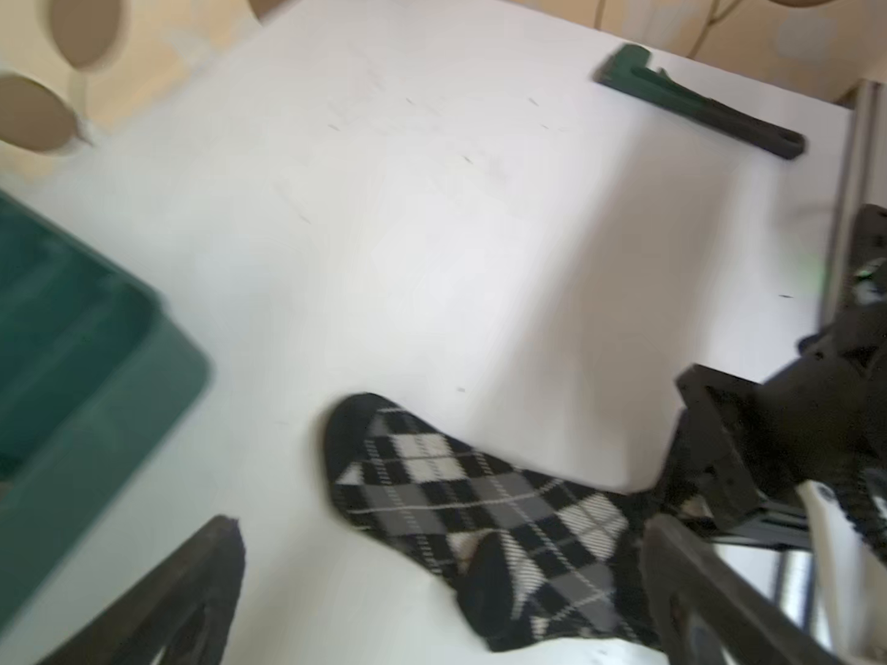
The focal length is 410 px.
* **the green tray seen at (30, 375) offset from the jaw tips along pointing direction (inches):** 5.7
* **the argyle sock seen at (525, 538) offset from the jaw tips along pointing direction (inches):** 4.3
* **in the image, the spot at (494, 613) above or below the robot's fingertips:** below
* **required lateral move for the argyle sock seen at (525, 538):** right
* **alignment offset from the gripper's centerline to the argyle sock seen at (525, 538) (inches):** right 2.1, then down 5.9
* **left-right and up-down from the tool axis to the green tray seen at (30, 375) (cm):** left 24.6, then down 5.6
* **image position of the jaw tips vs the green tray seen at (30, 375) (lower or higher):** lower
